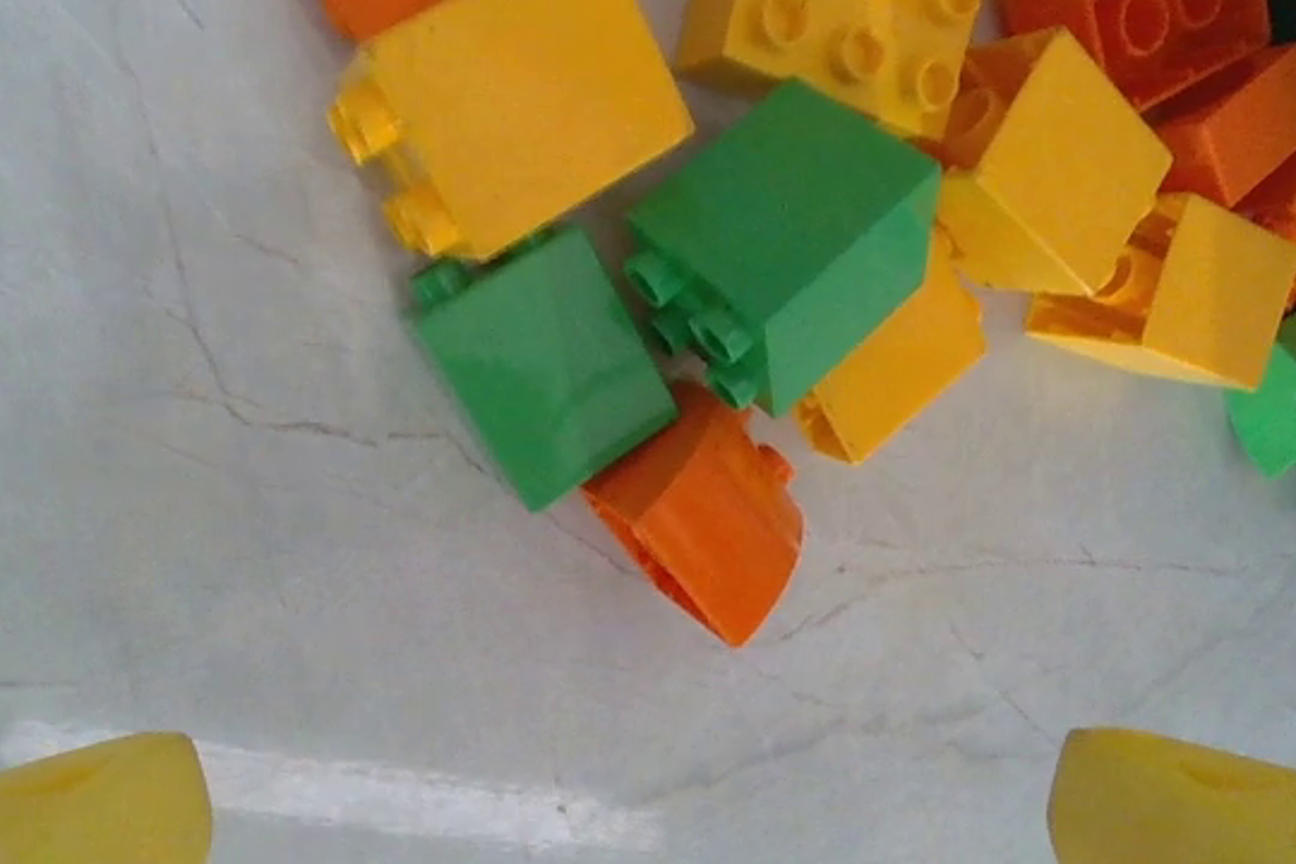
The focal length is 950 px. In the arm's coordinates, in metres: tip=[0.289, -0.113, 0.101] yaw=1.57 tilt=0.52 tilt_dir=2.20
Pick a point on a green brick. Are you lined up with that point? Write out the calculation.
Green brick: pixel (786, 241)
Going straight down, the gripper lands at: (426, 559)
Error right in the image ≈ 0.047 m
Error up in the image ≈ 0.054 m
Image right, in the arm's axes = (cos(yaw), sin(yaw)) = (cos(1.57), sin(1.57)) = (0.001, 1.000)
Image up, in the arm's axes = (-sin(yaw), cos(yaw)) = (-1.000, 0.001)
Move = error right × image right + error up × image up = 0.047 × (0.001, 1.000) + 0.054 × (-1.000, 0.001) = (-0.054, 0.047) m
Target = tip + move = (0.289, -0.113) + (-0.054, 0.047) = (0.235, -0.066) m
Length of the move = √((-0.054)² + 0.047²) = 0.072 m
Lined up (within 0.02 m)? 0.072 ≥ 0.02, so no
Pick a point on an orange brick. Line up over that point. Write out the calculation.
Orange brick: pixel (1234, 128)
Going straight down, the gripper lands at: (426, 559)
Error right in the image ≈ 0.152 m
Error up in the image ≈ 0.077 m
Image right, in the arm's axes = (cos(yaw), sin(yaw)) = (cos(1.57), sin(1.57)) = (0.001, 1.000)
Image up, in the arm's axes = (-sin(yaw), cos(yaw)) = (-1.000, 0.001)
Move = error right × image right + error up × image up = 0.152 × (0.001, 1.000) + 0.077 × (-1.000, 0.001) = (-0.077, 0.152) m
Target = tip + move = (0.289, -0.113) + (-0.077, 0.152) = (0.212, 0.039) m
Length of the move = √((-0.077)² + 0.152²) = 0.170 m
Already lined up (within 0.02 m)? 0.170 ≥ 0.02, so no
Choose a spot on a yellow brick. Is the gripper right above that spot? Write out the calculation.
Yellow brick: pixel (519, 97)
Going straight down, the gripper lands at: (426, 559)
Error right in the image ≈ 0.008 m
Error up in the image ≈ 0.073 m
Image right, in the arm's axes = (cos(yaw), sin(yaw)) = (cos(1.57), sin(1.57)) = (0.001, 1.000)
Image up, in the arm's axes = (-sin(yaw), cos(yaw)) = (-1.000, 0.001)
Move = error right × image right + error up × image up = 0.008 × (0.001, 1.000) + 0.073 × (-1.000, 0.001) = (-0.073, 0.008) m
Target = tip + move = (0.289, -0.113) + (-0.073, 0.008) = (0.216, -0.105) m
Length of the move = √((-0.073)² + 0.008²) = 0.073 m
Lined up (within 0.02 m)? 0.073 ≥ 0.02, so no
